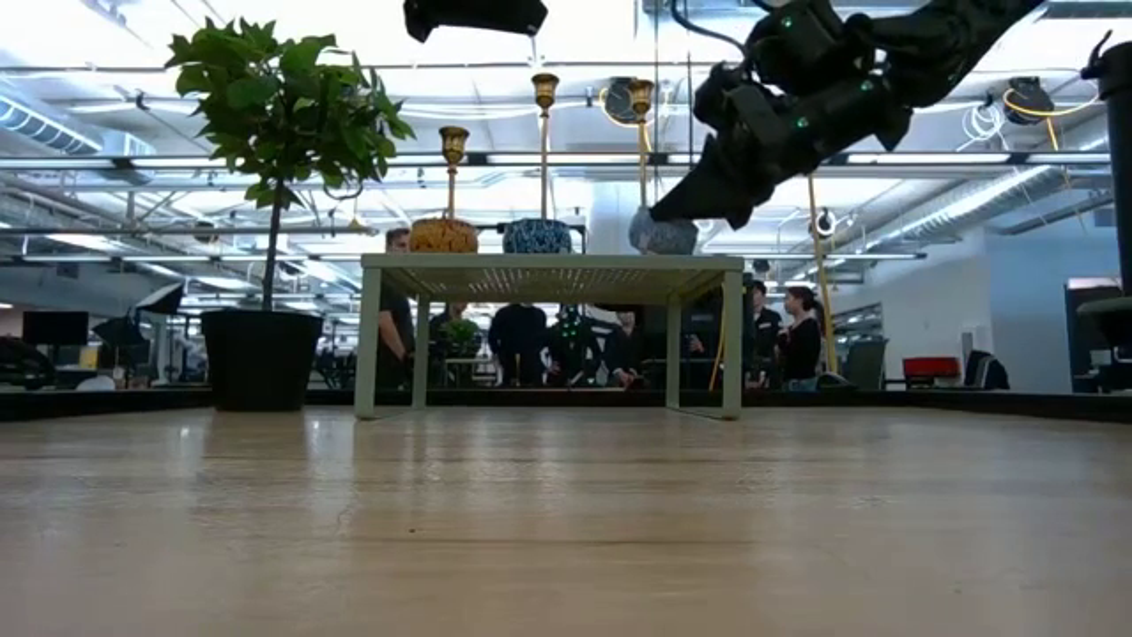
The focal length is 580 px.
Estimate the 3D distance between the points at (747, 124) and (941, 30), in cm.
17.0
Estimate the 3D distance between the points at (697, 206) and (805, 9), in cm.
19.1
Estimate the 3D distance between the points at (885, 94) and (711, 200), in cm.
15.8
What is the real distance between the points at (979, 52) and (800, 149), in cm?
14.8
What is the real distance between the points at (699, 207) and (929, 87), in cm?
19.8
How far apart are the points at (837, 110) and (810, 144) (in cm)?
3.3
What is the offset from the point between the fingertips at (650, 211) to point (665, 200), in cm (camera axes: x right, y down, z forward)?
1.2, -0.7, -0.9
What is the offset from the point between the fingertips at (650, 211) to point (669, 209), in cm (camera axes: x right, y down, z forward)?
1.5, 0.1, -1.1
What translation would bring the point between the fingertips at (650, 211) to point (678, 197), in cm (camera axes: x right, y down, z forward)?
2.2, -0.9, -1.3
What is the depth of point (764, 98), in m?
0.40
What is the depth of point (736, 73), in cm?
46.4
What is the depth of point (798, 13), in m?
0.49
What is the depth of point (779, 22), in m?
0.49
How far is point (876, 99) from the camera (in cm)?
46.0
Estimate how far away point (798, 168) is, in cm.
48.1
